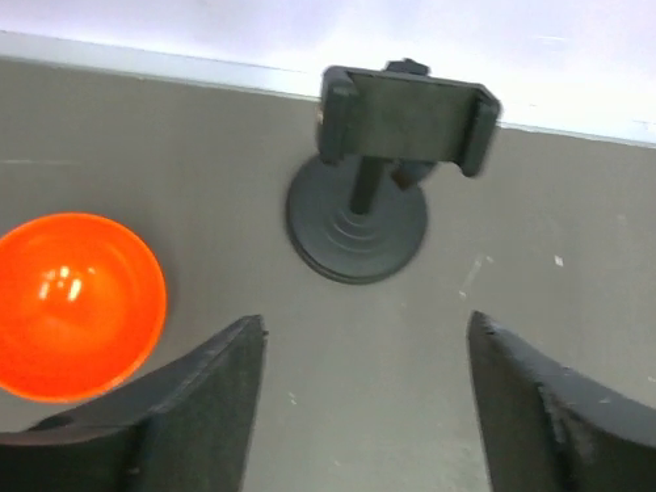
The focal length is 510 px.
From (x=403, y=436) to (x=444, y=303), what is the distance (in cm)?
10.5

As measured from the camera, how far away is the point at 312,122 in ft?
1.39

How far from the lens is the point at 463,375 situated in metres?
0.38

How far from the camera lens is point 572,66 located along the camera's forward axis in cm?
41.8

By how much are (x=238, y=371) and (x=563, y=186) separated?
1.286 ft

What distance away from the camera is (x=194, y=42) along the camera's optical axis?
1.405 feet

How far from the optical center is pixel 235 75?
438 millimetres

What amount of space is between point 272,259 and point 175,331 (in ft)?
0.28

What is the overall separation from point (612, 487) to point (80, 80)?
447 mm

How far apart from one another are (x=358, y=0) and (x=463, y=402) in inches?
12.03

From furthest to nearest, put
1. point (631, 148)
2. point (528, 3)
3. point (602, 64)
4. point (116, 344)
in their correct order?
point (631, 148)
point (602, 64)
point (528, 3)
point (116, 344)

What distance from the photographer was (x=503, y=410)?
0.11 meters

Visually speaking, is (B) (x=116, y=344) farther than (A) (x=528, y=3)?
No

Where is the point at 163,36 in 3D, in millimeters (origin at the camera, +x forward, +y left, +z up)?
(425, 132, 169)

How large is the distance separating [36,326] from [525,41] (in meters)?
0.40

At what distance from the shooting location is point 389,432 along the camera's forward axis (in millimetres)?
368

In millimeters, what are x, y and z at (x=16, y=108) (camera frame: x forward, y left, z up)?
(402, 234, 103)

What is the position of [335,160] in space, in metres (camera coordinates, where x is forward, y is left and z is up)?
(0.214, -0.003, 0.035)

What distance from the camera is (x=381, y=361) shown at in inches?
14.99

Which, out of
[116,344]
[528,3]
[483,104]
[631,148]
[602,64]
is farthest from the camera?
[631,148]

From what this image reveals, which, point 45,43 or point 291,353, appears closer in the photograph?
point 291,353

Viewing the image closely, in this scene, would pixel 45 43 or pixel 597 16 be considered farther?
pixel 45 43

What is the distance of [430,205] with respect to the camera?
0.42m
